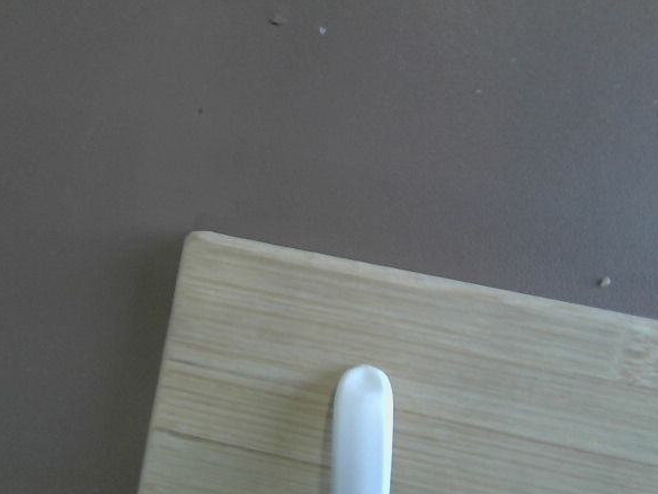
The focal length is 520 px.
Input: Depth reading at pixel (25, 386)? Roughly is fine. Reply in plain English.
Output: Maybe 19 centimetres.
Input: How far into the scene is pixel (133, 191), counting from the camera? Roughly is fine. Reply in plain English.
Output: The depth is 18 centimetres.
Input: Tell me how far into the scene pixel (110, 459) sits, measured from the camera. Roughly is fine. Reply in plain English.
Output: Its depth is about 18 centimetres.
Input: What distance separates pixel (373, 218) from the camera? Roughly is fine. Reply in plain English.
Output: The camera is 18 centimetres from pixel (373, 218).
